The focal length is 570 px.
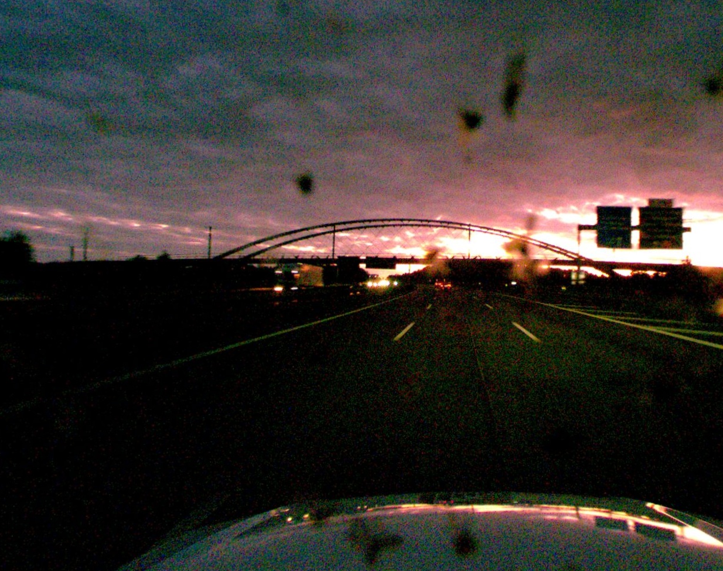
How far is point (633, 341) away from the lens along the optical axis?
12.8m

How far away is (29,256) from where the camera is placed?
224 feet

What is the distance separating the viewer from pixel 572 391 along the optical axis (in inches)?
292

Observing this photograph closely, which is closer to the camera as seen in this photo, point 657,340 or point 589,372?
point 589,372

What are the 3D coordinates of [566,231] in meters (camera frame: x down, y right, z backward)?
(-5.97, 23.26, -60.56)

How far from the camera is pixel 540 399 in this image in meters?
7.04

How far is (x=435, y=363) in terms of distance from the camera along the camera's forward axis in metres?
10.6

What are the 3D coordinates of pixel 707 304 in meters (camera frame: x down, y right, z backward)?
(0.76, 13.71, -20.41)

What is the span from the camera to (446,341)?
1450 centimetres

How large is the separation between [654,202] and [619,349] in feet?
181

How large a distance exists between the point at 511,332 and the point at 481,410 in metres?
10.0

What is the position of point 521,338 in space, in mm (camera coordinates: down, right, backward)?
(1390, 4285, -14399)

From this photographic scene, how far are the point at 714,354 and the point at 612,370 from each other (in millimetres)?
3268

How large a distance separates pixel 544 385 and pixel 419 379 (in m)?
2.02

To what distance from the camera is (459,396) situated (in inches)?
291

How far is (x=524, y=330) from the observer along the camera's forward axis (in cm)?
1688

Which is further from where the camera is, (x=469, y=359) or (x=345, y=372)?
(x=469, y=359)

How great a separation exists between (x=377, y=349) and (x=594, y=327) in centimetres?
792

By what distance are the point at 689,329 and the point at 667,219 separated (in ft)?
163

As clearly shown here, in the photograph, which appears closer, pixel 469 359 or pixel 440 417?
pixel 440 417

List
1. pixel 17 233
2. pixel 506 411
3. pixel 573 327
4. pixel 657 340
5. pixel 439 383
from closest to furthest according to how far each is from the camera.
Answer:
pixel 506 411 < pixel 439 383 < pixel 657 340 < pixel 573 327 < pixel 17 233

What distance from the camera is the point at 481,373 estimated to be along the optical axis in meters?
9.16

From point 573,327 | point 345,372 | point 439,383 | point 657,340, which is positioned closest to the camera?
point 439,383
